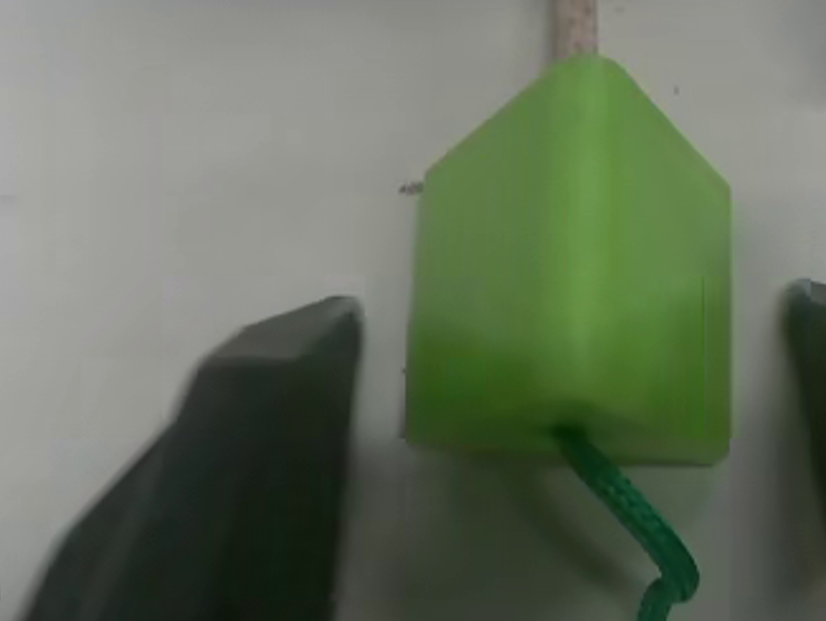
<question>The light green block located at (573, 221) is how far from the camera? Roughly is fine. Use a full sentence.</question>
<answer>The range from the camera to the light green block located at (573, 221) is 76 millimeters.</answer>
<question>What would you say the width of the light green block located at (573, 221) is? Roughly is fine. Use a full sentence.</question>
<answer>The real width of the light green block located at (573, 221) is roughly 29 millimeters.</answer>
